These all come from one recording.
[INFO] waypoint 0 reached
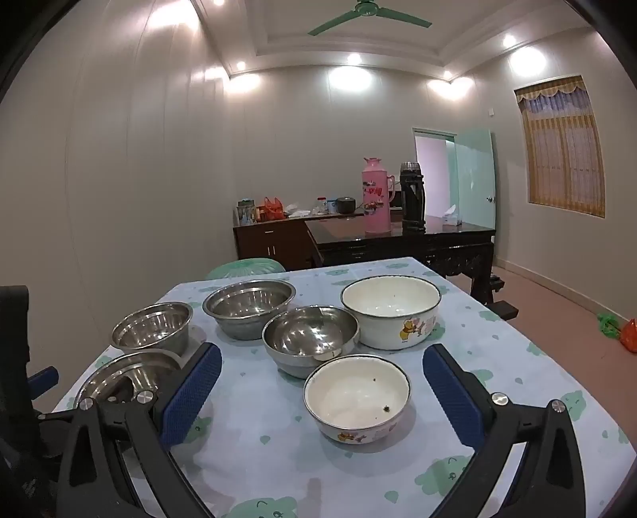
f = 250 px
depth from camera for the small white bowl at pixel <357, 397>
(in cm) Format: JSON {"answer_cm": 25.3}
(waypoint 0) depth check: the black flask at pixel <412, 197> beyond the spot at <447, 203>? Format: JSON {"answer": false}
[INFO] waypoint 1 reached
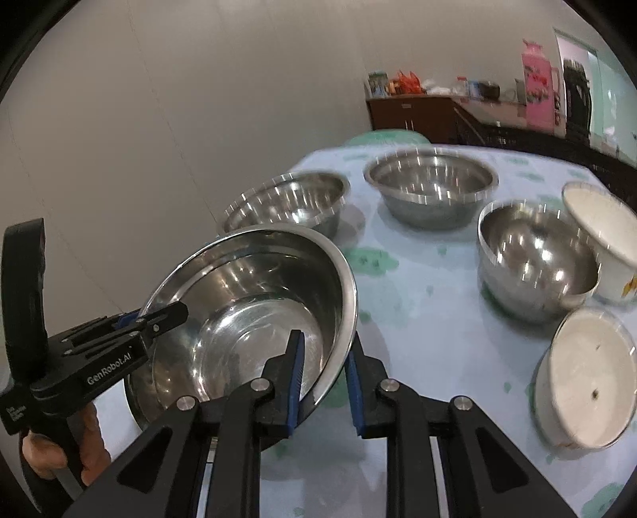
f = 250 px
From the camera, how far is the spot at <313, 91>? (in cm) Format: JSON {"answer_cm": 113.4}
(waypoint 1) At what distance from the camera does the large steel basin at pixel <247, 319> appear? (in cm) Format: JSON {"answer_cm": 19.8}
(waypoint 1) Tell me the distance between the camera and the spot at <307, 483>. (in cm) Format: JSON {"answer_cm": 11.9}
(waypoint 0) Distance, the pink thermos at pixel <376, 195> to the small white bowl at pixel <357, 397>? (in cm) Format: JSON {"answer_cm": 95.7}
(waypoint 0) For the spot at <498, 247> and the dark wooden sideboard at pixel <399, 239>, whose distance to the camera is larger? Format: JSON {"answer": "spot at <498, 247>"}
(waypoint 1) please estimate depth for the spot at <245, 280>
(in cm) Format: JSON {"answer_cm": 20.2}
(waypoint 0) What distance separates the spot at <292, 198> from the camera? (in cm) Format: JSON {"answer_cm": 297.7}
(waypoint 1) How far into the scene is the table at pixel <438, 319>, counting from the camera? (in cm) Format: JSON {"answer_cm": 18.6}
